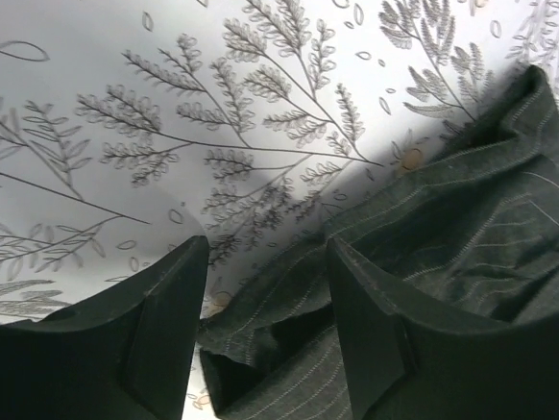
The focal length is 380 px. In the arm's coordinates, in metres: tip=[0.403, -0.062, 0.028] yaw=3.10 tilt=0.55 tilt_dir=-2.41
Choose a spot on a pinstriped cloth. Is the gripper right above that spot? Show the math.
Pinstriped cloth: pixel (473, 228)
Going straight down, the gripper lands at: (255, 231)
Error right in the image ≈ 0.081 m
Error up in the image ≈ 0.003 m
Image right, in the arm's axes = (cos(yaw), sin(yaw)) = (cos(3.10), sin(3.10)) = (-0.999, 0.042)
Image up, in the arm's axes = (-sin(yaw), cos(yaw)) = (-0.042, -0.999)
Move = error right * image right + error up * image up = 0.081 * (-0.999, 0.042) + 0.003 * (-0.042, -0.999) = (-0.081, 0.000) m
Goal = tip + move = (0.403, -0.062) + (-0.081, 0.000) = (0.322, -0.062) m
Length of the move = sqrt((-0.081)^2 + 0.000^2) = 0.081 m
Lined up (within 0.02 m)? 0.081 >= 0.02, so no
